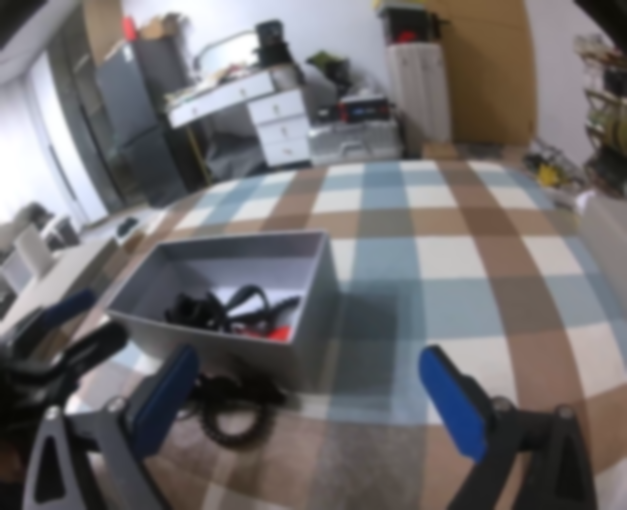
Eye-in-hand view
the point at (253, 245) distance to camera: 21.7cm
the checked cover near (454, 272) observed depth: 21.6cm
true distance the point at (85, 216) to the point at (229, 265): 340.1cm
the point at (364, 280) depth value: 23.5cm
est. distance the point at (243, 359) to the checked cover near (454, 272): 18.9cm
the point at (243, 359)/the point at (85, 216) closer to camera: the point at (243, 359)
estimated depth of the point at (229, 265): 23.8cm
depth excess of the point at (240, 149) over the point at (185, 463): 166.9cm
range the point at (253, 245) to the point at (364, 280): 10.1cm
